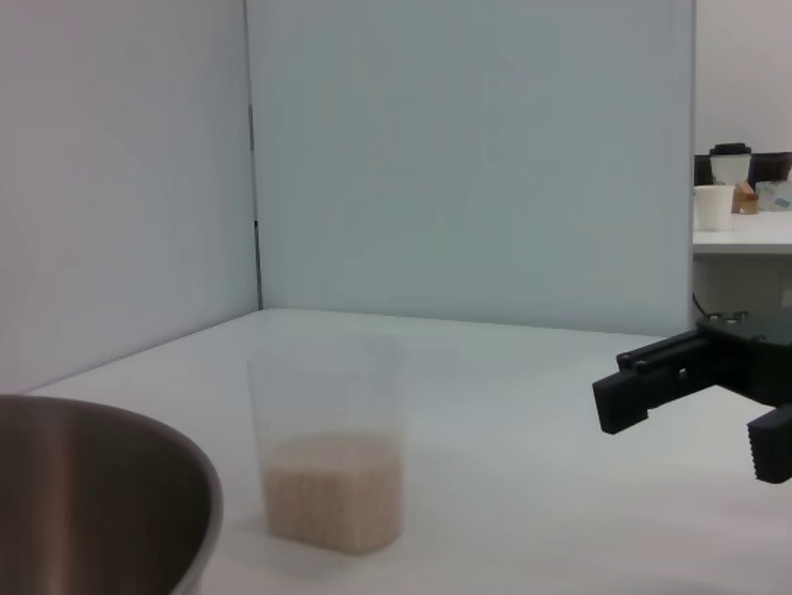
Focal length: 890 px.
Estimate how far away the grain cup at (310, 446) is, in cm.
36.8
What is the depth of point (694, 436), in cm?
49.0
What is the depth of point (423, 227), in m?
0.81
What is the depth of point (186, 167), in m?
0.78
